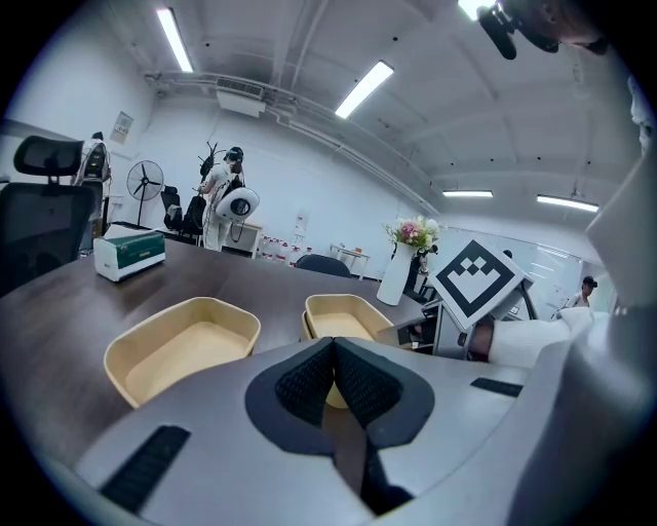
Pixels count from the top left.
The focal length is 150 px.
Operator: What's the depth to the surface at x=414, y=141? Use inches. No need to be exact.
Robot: The camera is 110 in from the surface at x=414, y=141.
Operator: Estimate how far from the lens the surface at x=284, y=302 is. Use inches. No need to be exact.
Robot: About 14 in from the camera.
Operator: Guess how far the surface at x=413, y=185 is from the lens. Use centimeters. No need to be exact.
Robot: The camera is 384 cm from the surface at x=413, y=185.
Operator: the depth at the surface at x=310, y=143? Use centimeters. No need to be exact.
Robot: Approximately 288 cm.
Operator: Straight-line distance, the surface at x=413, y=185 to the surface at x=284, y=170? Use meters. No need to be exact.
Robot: About 3.45 m.
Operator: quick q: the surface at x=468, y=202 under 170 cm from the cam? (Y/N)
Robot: N
